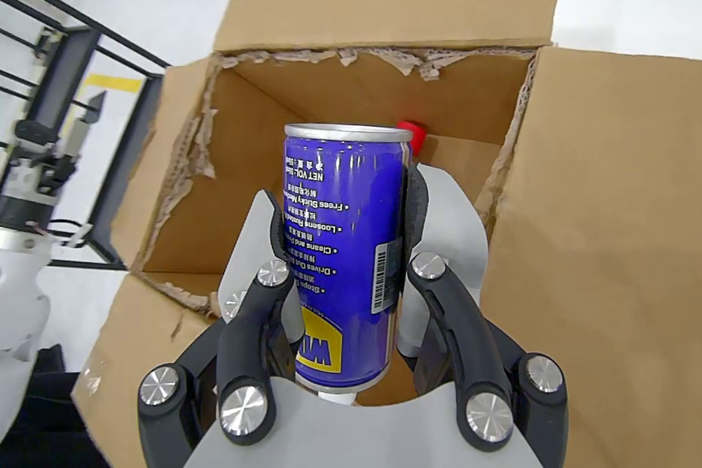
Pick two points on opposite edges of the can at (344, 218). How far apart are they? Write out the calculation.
True size ≈ 8.6 cm
Endpoints: (338, 391), (348, 125)
Size in pixels = √((348 − 338)² + (391 − 125)²) = 266 px
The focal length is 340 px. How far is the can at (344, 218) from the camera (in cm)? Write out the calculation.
Depth = focal length × true size ÷ size in pixels = 340 × 8.6 ÷ 266 = 11.0 cm
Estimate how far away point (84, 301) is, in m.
1.810
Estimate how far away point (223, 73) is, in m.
0.332
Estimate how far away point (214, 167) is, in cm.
34.5
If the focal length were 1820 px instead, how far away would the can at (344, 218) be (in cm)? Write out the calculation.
Depth = focal length × true size ÷ size in pixels = 1820 × 8.6 ÷ 266 = 58.8 cm
